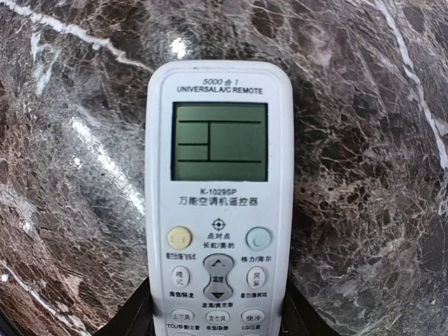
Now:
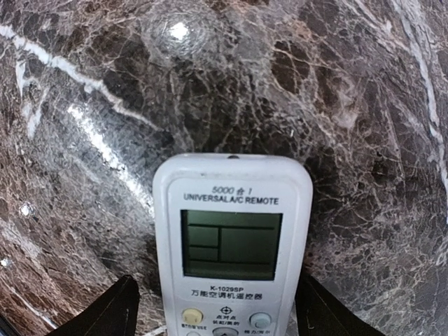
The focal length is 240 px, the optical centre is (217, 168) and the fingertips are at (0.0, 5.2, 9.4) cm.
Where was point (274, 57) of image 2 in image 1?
[253, 11]
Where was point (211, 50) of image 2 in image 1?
[201, 9]
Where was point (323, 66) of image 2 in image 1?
[296, 17]
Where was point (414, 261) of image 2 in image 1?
[414, 206]
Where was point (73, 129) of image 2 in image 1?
[79, 81]
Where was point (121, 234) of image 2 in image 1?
[115, 177]
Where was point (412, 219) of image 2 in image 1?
[403, 157]
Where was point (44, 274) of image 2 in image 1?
[36, 236]
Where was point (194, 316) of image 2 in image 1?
[182, 237]
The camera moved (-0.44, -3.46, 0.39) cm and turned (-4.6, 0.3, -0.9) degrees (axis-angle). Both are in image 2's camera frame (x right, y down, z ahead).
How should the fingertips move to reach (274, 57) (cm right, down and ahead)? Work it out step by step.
Match in image 1: (253, 11)
Lens distortion: too large to triangulate
Depth by eye ≈ 7.9 cm
Right of the camera ≈ 2.1 cm
Down from the camera ≈ -4.1 cm
From the fingertips = (right, down, depth) - fingertips = (2.1, -4.1, 7.9) - (0.0, 5.2, 9.4) = (2.1, -9.3, -1.5) cm
Between the fingers? no
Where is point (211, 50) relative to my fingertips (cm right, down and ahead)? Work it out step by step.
Match in image 1: (201, 9)
Lens distortion: too large to triangulate
Depth by eye ≈ 8.1 cm
Right of the camera ≈ -0.2 cm
Down from the camera ≈ -4.3 cm
From the fingertips = (right, down, depth) - fingertips = (-0.2, -4.3, 8.1) - (0.0, 5.2, 9.4) = (-0.2, -9.5, -1.3) cm
Between the fingers? no
